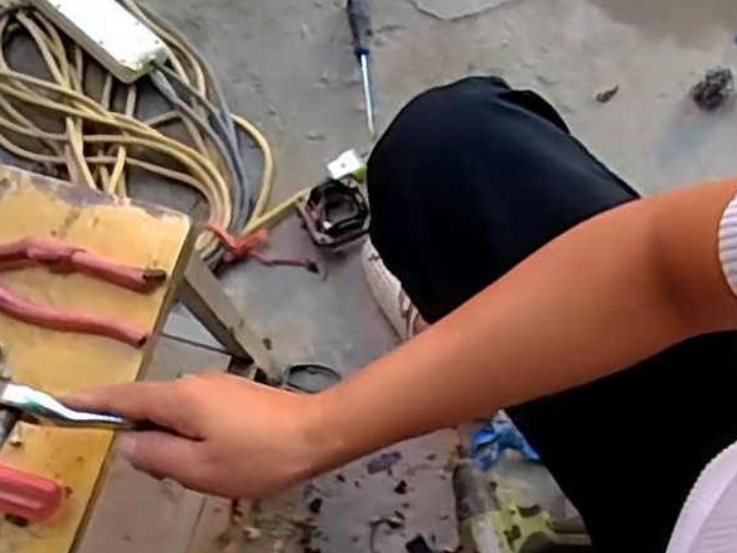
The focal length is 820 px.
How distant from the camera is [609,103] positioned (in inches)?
41.33

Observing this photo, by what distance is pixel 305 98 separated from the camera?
3.608 ft

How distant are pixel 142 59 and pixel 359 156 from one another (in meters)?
0.309

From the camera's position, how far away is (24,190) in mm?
573

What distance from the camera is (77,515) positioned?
1.665 ft

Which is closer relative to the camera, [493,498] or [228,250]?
[493,498]

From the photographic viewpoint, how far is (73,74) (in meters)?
1.102

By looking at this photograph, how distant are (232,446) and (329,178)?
634 millimetres

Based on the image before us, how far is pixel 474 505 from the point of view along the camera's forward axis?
868mm

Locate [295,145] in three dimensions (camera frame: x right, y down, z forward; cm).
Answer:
(-9.5, -17.2, 108.0)

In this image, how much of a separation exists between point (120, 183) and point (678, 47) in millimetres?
750

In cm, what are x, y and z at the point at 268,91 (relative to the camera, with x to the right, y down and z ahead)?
(-13.3, -25.0, 110.7)

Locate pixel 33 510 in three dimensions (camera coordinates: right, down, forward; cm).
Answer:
(-19.3, 13.5, 48.8)

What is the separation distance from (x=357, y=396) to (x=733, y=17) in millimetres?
911

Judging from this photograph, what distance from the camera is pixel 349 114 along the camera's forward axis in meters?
1.084

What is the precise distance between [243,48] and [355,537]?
0.651m

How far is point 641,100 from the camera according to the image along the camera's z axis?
104.5cm

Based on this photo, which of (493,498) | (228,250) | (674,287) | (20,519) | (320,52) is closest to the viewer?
(674,287)

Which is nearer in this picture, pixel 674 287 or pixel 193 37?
pixel 674 287

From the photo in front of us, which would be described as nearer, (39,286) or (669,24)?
(39,286)

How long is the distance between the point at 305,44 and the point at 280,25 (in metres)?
0.046

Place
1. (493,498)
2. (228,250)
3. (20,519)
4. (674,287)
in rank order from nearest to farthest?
1. (674,287)
2. (20,519)
3. (493,498)
4. (228,250)

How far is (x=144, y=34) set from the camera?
108.9 centimetres
